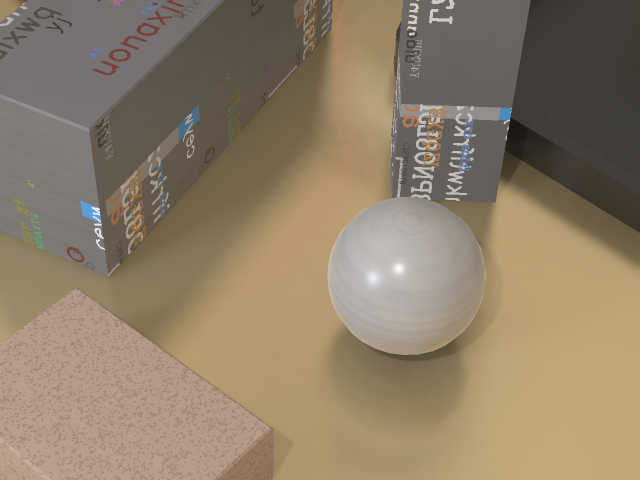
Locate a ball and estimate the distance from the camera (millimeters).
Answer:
(406,276), 427 millimeters

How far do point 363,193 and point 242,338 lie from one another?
9.3 cm

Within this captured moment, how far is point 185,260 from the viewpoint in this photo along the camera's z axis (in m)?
0.498

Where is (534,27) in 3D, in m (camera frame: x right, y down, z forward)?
(0.103, -0.102, 0.609)

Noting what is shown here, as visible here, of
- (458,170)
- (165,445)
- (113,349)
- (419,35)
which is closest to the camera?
(165,445)

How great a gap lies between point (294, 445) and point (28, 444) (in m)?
0.092

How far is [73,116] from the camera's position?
1.448 ft

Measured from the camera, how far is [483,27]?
0.463m

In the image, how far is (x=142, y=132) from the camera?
472 millimetres

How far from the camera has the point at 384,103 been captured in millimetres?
570

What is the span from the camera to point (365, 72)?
58.6 cm

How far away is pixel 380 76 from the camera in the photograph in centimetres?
58.4

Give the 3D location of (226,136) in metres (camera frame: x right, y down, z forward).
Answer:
(-0.040, -0.044, 0.542)

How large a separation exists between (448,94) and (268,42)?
0.099 metres

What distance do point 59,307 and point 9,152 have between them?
6.7cm

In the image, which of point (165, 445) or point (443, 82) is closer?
point (165, 445)

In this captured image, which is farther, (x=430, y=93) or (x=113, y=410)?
(x=430, y=93)

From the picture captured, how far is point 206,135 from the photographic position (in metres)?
0.523
